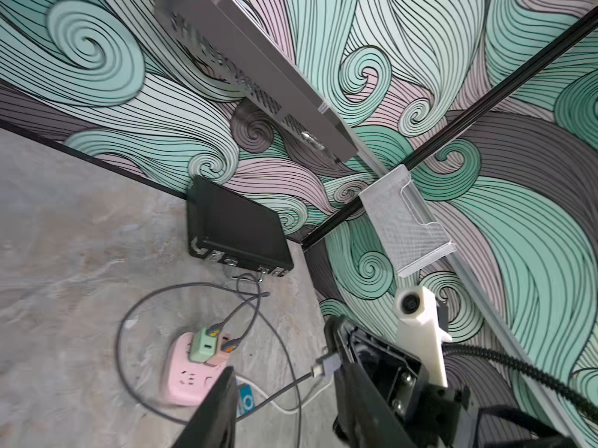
If a right-to-left scan line sweeps across the photo, does it pass the gripper after or before the pink power strip? Answer: before
If you read the photo like a line of English text, does the pink power strip come after or before the middle? Answer: before
Which way should the gripper move sideways to back away from the plug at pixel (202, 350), right or left, from the camera's view? Answer: right
